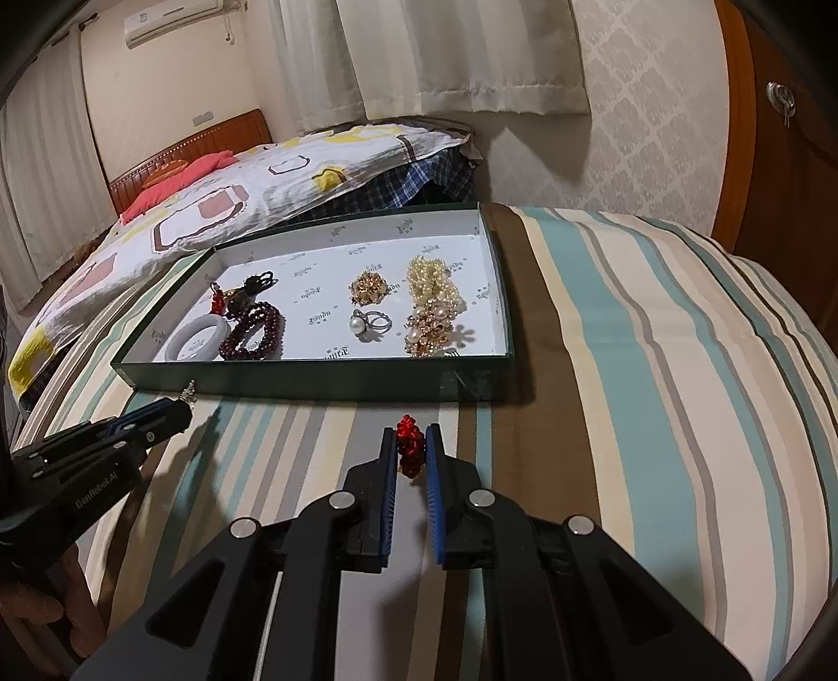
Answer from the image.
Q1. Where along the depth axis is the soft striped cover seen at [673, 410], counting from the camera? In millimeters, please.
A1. About 139 millimeters.

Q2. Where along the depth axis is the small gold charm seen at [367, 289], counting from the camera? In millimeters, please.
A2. About 249 millimeters.

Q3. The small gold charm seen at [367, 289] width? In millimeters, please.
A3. About 31 millimeters.

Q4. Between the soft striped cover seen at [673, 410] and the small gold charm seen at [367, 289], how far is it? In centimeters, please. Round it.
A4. About 23 centimeters.

